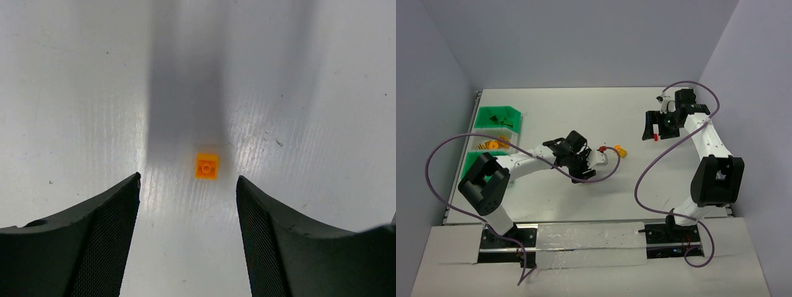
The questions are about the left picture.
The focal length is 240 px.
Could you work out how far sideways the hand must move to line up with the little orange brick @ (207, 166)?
13mm right.
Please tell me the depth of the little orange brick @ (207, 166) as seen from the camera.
179mm.
